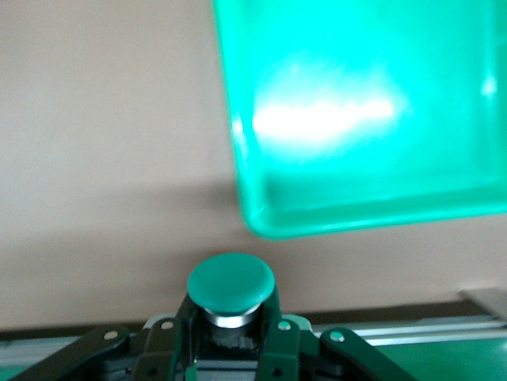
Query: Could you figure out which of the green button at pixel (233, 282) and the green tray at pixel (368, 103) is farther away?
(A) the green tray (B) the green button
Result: A
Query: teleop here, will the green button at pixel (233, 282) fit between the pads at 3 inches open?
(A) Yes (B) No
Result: A
